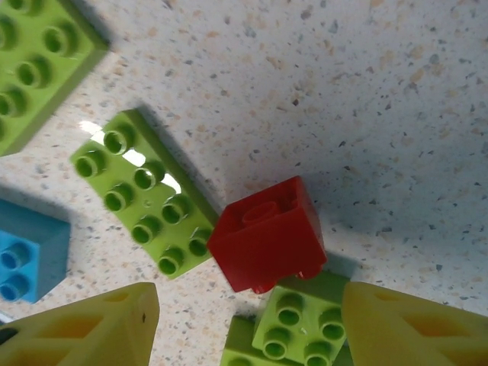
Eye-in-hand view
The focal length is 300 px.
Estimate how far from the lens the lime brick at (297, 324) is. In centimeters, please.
I'd estimate 10.6 cm.

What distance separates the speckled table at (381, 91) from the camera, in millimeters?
I'd say 98 mm.

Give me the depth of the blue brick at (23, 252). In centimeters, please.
I'd say 11.8 cm.

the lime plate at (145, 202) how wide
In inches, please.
I'd say 1.3 in.

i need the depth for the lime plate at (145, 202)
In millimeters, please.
Roughly 113 mm.

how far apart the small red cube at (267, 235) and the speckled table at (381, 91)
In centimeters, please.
approx 6.1 cm

